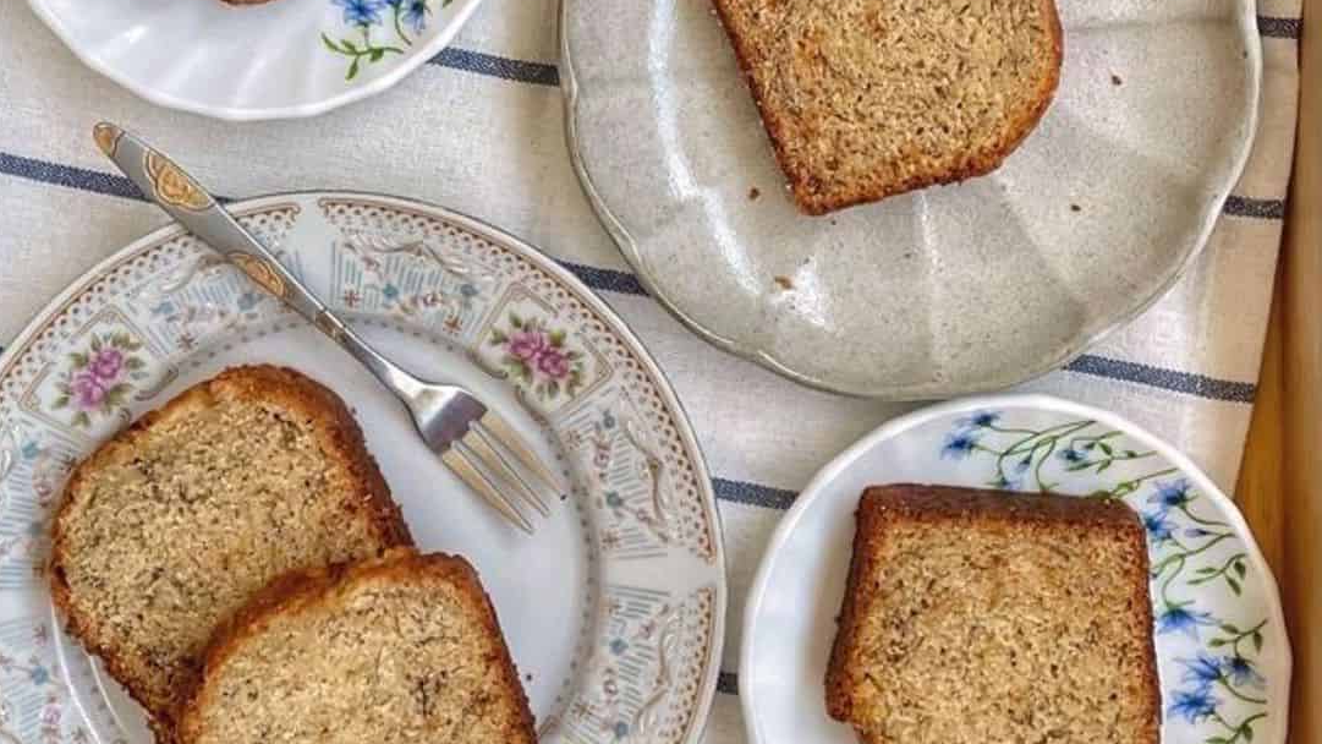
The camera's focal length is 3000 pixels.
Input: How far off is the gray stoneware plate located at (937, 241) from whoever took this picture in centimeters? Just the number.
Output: 79.8
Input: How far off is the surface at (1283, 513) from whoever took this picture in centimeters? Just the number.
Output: 81.4
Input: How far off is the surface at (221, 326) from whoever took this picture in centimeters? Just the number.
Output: 80.0
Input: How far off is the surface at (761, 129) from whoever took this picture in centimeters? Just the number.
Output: 79.9
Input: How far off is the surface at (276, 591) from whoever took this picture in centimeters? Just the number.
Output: 78.1
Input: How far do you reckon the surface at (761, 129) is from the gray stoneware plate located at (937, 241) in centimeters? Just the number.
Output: 5.5
